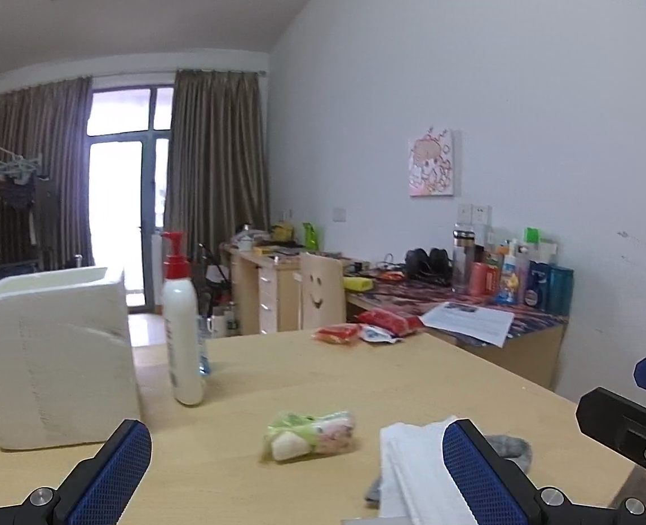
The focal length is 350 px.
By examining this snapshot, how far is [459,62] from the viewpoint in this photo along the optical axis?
1254 mm

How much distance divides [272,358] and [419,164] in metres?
1.325

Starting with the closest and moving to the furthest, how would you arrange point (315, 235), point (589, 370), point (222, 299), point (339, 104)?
1. point (589, 370)
2. point (339, 104)
3. point (315, 235)
4. point (222, 299)

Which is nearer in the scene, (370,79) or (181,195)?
(370,79)

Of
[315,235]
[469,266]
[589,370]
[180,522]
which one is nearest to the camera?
[180,522]

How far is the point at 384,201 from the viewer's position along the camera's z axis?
1846 millimetres

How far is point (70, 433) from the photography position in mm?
239

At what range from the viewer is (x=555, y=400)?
377 millimetres

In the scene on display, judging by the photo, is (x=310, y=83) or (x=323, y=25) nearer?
(x=323, y=25)

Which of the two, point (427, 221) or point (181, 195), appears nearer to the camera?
point (427, 221)

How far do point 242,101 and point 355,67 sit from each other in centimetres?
196.7

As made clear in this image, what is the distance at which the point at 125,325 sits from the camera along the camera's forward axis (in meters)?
0.275

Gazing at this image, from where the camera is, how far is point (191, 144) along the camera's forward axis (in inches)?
132.67

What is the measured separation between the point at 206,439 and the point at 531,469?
0.323 metres

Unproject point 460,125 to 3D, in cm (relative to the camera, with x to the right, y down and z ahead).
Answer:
(57.8, -59.4, 131.1)

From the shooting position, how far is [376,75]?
5.949 ft

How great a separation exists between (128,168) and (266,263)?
246.8 centimetres

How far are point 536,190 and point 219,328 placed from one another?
2387 millimetres

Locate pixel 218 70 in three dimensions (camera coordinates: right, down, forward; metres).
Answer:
(-1.122, -2.254, 3.432)

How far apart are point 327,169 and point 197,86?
2085 millimetres

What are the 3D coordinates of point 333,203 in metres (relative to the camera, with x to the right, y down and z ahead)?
(0.075, -0.410, 2.382)

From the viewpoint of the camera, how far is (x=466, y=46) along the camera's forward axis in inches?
47.13

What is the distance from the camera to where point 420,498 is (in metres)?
0.197
